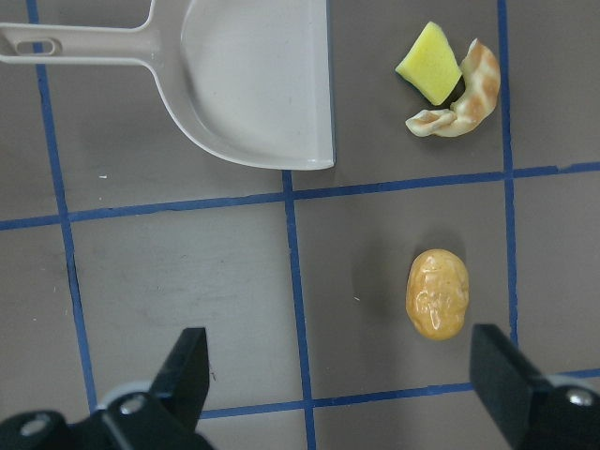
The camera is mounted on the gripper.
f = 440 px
Which direction, right or left, should a viewer glance to move from the dustpan handle over to the yellow sponge in this picture?
Answer:
right
A gripper heading camera-left to come level with the yellow sponge halts here. Which error is this, overshot or stopped short?
Answer:
overshot
If this photo were cut into a left photo and a right photo, which one, right or left, would the dustpan handle mostly fit into?
Answer:
left
